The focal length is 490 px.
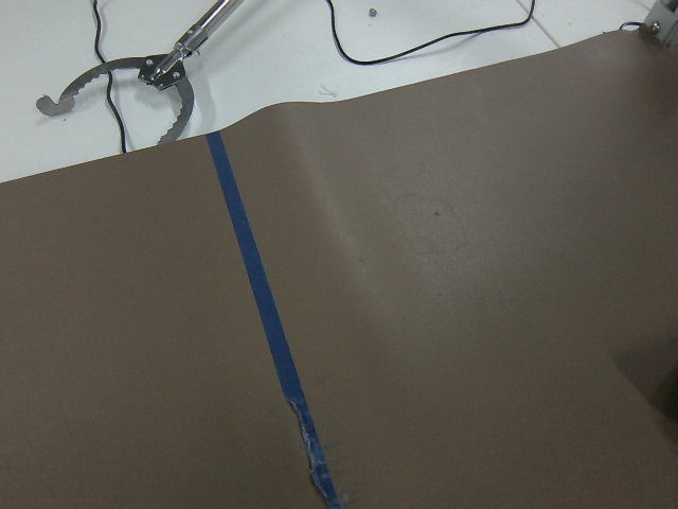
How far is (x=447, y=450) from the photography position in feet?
0.807

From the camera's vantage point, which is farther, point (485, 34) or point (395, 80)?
point (485, 34)

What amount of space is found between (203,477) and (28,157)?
0.386 meters

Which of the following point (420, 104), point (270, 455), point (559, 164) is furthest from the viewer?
point (420, 104)

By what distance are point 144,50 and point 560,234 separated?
19.09 inches

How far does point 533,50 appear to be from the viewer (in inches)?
22.30

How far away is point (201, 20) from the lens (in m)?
0.538

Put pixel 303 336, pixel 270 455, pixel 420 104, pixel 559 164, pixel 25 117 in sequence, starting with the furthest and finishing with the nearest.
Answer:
pixel 25 117
pixel 420 104
pixel 559 164
pixel 303 336
pixel 270 455

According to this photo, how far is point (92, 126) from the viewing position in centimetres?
49.2

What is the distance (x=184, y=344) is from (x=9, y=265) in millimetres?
123

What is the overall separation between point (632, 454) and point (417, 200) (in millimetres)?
183

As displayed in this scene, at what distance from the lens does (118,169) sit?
0.332m

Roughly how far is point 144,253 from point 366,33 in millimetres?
407

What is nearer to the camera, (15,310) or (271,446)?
(271,446)

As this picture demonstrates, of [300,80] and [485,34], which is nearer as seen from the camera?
[300,80]

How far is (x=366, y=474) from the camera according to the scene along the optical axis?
0.240 m

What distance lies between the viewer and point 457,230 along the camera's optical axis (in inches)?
12.28

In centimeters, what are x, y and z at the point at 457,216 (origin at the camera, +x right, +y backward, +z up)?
(7.6, -31.7, 2.6)

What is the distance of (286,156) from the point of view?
0.338 m

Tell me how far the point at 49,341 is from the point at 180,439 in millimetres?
95

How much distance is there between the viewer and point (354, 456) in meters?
0.244

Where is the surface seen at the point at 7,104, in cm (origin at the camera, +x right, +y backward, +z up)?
(-34.1, -50.4, 15.7)

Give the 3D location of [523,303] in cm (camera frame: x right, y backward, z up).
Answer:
(10.7, -28.7, -2.7)
